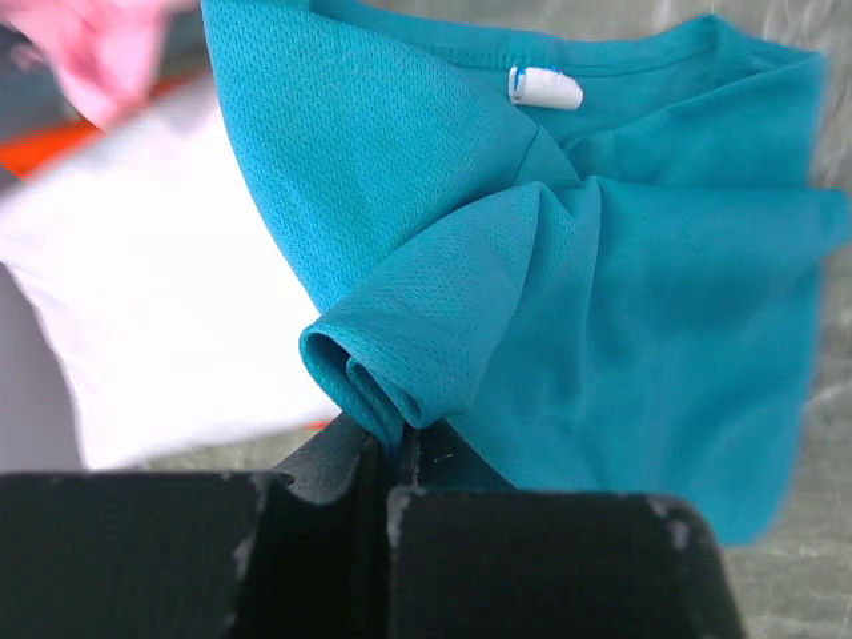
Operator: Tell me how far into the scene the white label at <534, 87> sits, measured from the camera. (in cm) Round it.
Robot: 21 centimeters
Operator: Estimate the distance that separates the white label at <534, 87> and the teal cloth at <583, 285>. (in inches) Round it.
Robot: 4 inches
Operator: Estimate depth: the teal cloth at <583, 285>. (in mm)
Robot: 170 millimeters
